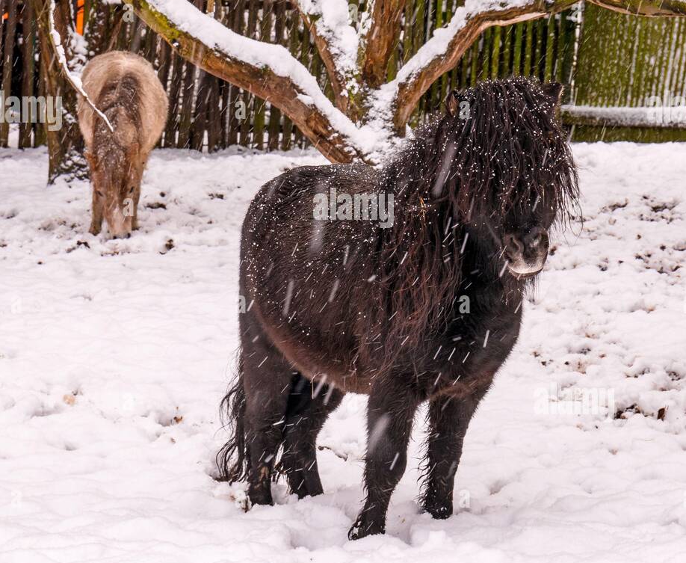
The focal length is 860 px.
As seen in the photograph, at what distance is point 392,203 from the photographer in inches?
138

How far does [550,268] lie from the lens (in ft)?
24.8

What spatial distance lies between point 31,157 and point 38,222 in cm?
326

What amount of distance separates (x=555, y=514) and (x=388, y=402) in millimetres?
1128

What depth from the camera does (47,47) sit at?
9.83m

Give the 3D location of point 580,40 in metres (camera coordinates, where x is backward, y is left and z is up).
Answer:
(-12.98, -3.63, 3.68)

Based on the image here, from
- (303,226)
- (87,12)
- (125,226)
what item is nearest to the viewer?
(303,226)

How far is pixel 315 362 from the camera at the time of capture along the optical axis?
12.5ft

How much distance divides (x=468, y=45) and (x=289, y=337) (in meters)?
4.58

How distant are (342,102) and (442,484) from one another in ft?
14.1

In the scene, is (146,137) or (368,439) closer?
(368,439)

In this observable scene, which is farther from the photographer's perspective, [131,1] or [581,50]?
[581,50]

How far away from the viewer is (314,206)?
3.91 meters

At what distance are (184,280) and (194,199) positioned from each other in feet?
8.36

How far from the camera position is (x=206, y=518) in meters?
4.04

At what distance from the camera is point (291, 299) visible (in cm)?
383

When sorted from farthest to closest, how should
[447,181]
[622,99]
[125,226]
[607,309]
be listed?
[622,99] > [125,226] > [607,309] > [447,181]

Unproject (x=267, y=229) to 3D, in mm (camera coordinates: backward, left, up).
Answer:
(-4115, 362, 251)

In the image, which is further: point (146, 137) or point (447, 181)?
point (146, 137)

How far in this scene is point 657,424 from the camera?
16.7ft

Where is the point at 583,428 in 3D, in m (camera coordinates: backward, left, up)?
(-5.13, -1.43, -0.87)

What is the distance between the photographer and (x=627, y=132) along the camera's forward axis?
12142mm

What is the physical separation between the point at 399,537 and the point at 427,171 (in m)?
1.62
